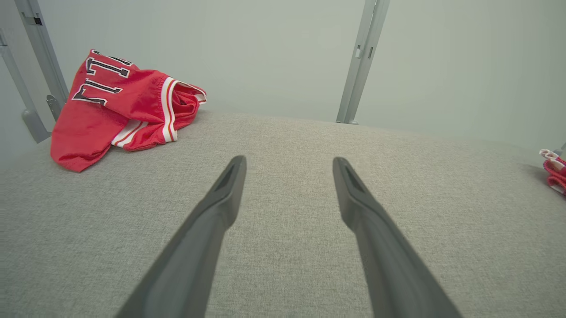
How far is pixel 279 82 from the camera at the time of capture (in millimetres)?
732

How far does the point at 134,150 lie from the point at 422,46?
0.831m

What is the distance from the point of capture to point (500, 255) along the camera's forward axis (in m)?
0.220

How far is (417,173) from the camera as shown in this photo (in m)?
0.325

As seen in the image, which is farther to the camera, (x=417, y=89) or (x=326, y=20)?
(x=417, y=89)

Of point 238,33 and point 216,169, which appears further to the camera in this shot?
point 238,33

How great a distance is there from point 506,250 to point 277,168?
11.02 inches

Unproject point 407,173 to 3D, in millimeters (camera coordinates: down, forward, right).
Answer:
(32, 322, 186)

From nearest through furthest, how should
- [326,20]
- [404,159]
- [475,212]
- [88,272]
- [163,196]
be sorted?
1. [88,272]
2. [163,196]
3. [475,212]
4. [404,159]
5. [326,20]

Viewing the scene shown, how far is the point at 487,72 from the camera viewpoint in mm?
721

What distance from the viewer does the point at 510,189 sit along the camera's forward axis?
0.323 meters

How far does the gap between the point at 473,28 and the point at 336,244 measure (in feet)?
2.777

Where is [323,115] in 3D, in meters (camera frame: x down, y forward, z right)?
(-0.133, 0.798, 0.149)

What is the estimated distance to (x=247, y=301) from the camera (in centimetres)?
16.8

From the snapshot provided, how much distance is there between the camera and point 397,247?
61mm

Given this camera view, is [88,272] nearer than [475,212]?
Yes

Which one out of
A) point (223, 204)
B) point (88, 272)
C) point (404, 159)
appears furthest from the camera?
point (404, 159)

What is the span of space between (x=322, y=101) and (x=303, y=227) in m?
0.617

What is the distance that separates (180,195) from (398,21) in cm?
76.2

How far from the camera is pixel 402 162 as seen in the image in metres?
0.347

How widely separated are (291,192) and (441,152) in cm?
32.5

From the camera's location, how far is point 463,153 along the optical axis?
0.413m

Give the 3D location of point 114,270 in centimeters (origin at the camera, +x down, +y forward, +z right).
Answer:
(10.0, 17.4, -14.1)
